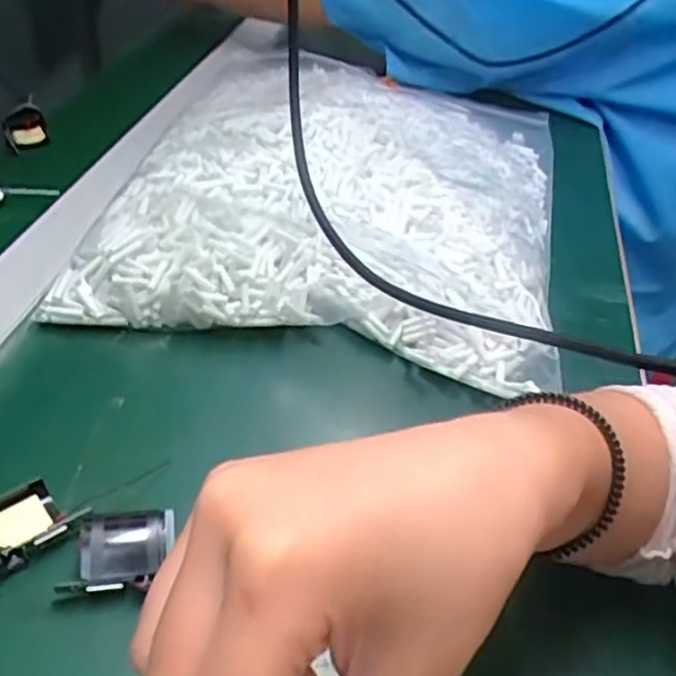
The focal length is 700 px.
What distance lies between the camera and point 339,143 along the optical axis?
0.573 meters

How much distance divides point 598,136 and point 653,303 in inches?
11.16

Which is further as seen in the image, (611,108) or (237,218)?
(611,108)

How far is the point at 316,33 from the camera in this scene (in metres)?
0.780

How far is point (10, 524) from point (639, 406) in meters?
0.294

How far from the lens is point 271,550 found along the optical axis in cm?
13.3

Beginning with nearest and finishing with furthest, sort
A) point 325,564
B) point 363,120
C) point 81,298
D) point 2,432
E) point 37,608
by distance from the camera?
1. point 325,564
2. point 37,608
3. point 2,432
4. point 81,298
5. point 363,120

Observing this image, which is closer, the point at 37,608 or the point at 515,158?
the point at 37,608

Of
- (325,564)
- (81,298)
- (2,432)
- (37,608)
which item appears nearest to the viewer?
(325,564)

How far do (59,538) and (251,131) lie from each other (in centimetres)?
35.0

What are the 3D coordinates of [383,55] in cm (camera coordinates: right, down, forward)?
(4.8, -29.7, 73.5)

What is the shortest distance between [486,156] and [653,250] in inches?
13.76

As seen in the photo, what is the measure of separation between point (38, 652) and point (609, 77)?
720 millimetres

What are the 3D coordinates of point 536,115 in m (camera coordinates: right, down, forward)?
(0.215, -0.241, 0.754)

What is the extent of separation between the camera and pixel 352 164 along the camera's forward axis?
1.847 ft

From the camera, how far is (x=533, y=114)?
752 mm

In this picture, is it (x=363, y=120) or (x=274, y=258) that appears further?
(x=363, y=120)

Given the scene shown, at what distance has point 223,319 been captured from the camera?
0.440 m

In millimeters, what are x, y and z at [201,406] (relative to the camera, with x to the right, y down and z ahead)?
(-79, 40, 405)

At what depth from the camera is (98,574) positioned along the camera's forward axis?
30.5cm

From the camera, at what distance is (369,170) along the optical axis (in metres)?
0.549

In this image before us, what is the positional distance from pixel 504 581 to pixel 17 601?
0.798ft

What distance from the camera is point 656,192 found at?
2.598ft
